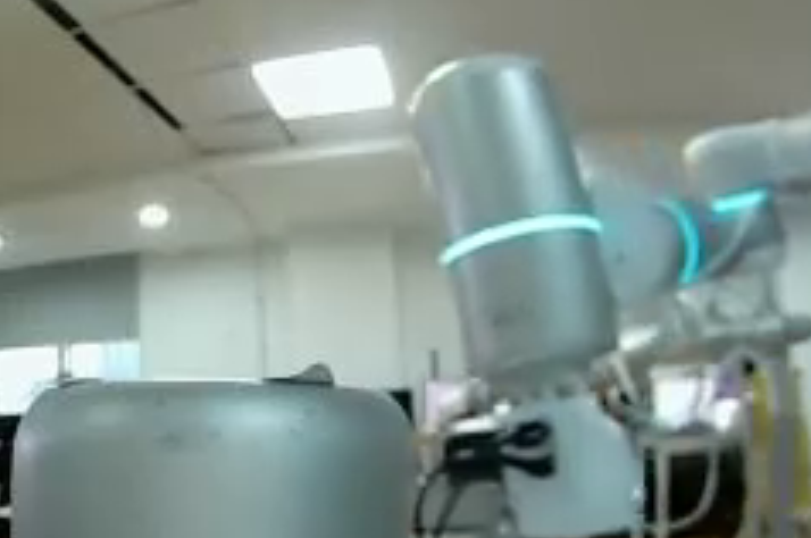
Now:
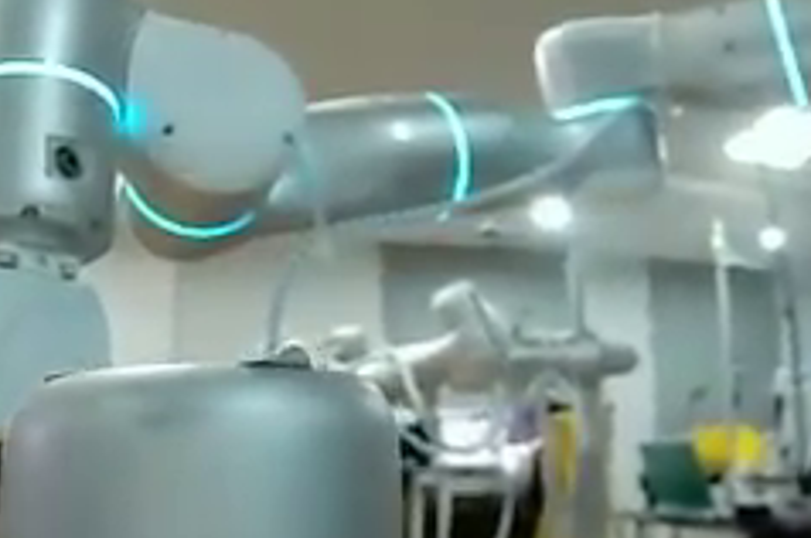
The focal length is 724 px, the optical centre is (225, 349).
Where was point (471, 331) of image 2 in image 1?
[670, 322]
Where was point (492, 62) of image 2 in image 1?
[662, 38]
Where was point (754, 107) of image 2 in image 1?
out of view
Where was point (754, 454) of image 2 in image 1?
out of view
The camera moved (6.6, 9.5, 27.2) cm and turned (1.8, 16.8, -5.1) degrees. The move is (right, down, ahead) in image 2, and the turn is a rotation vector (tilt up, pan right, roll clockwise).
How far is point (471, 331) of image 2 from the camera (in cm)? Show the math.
In image 1: (670, 322)
Lens distortion: too large to triangulate
Depth by eye ≈ 137.0 cm
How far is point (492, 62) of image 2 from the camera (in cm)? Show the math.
In image 1: (662, 38)
Lens distortion: too large to triangulate
Depth by eye ≈ 292.2 cm
